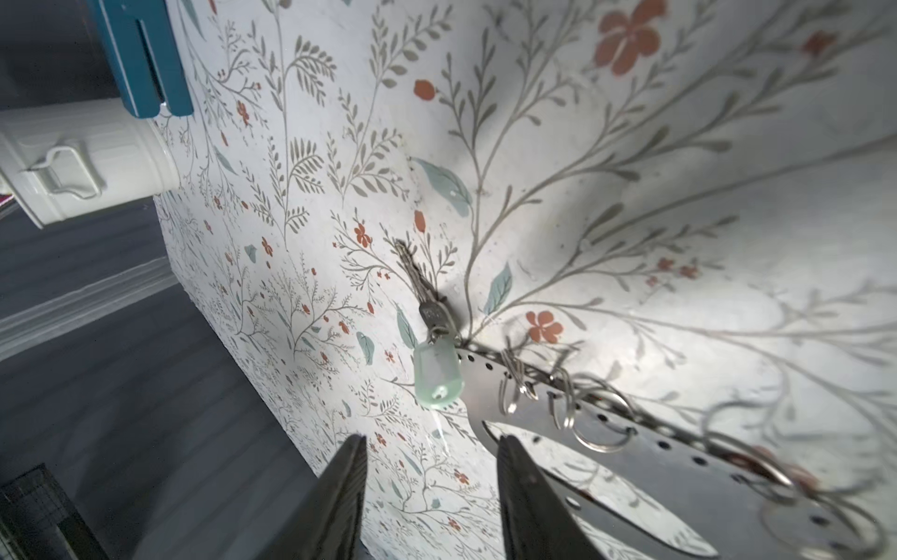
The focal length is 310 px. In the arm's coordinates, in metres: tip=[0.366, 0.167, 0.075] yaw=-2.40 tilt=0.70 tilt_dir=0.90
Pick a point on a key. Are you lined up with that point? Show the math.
Key: pixel (421, 286)
Spot straight below the gripper: (523, 332)
Error right in the image ~ -0.056 m
Error up in the image ~ -0.002 m
Image right, in the arm's axes = (cos(yaw), sin(yaw)) = (cos(-2.40), sin(-2.40)) = (-0.737, -0.675)
Image up, in the arm's axes = (-sin(yaw), cos(yaw)) = (0.675, -0.737)
Move = error right * image right + error up * image up = -0.056 * (-0.737, -0.675) + (-0.002) * (0.675, -0.737) = (0.040, 0.039) m
Target = tip + move = (0.366, 0.167) + (0.040, 0.039) = (0.406, 0.206) m
Length of the move = sqrt(0.040**2 + 0.039**2) = 0.056 m
Lined up (within 0.02 m)? 0.056 >= 0.02, so no
